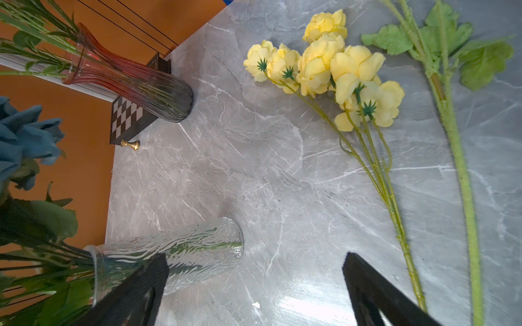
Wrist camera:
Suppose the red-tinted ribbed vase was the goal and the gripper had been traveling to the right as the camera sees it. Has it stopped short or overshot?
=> overshot
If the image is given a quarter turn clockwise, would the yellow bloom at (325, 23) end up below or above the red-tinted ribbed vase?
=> below
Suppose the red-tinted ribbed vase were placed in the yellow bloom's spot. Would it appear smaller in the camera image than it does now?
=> no
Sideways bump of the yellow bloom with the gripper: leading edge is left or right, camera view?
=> right
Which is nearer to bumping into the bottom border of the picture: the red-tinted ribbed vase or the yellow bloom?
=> the red-tinted ribbed vase
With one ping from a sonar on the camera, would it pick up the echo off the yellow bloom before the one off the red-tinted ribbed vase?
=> yes
